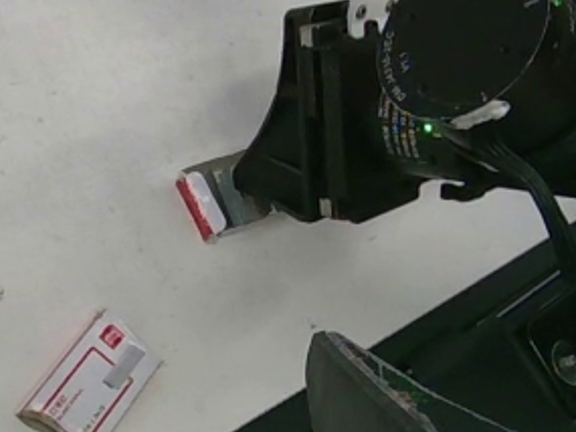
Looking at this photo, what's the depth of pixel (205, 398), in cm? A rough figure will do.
41 centimetres.
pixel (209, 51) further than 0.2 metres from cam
Yes.
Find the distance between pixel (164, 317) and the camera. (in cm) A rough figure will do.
41 centimetres.
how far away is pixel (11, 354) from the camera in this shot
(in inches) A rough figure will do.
14 inches.
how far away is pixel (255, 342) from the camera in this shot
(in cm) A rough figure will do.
43 centimetres.
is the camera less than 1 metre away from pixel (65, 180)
Yes.
